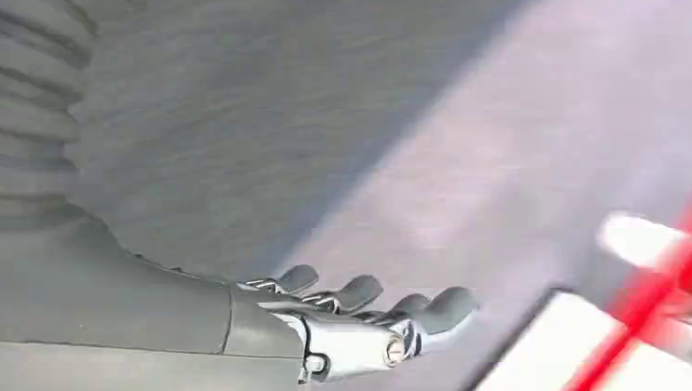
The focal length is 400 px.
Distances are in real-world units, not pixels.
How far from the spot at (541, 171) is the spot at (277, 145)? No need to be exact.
~1.0 m
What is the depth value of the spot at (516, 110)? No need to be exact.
~1.4 m
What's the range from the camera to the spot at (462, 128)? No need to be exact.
~1.3 m
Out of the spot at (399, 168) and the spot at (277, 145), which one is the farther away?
the spot at (399, 168)
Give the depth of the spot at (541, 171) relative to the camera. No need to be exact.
~1.5 m
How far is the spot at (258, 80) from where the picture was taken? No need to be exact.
~1.0 m
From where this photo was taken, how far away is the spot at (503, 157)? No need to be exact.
~1.4 m
